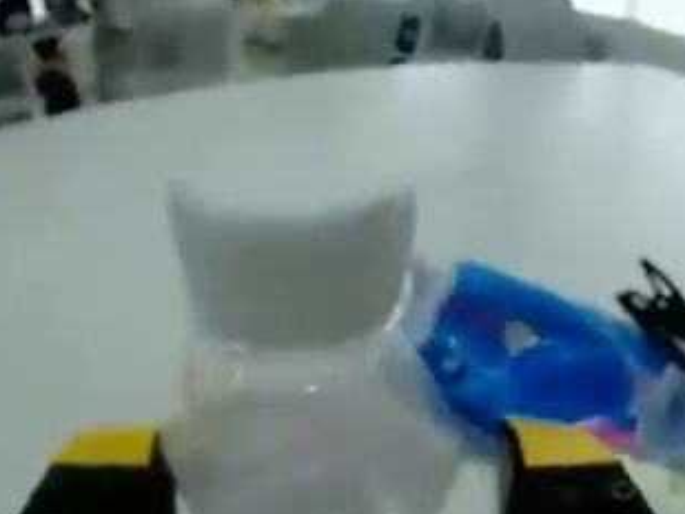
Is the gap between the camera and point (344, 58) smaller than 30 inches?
No.
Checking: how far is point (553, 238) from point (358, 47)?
~49.5 inches.
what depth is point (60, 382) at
~9.3 inches.
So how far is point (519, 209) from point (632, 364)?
~10.0 inches.
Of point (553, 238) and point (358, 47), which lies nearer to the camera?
Point (553, 238).
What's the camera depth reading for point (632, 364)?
~8.0 inches.
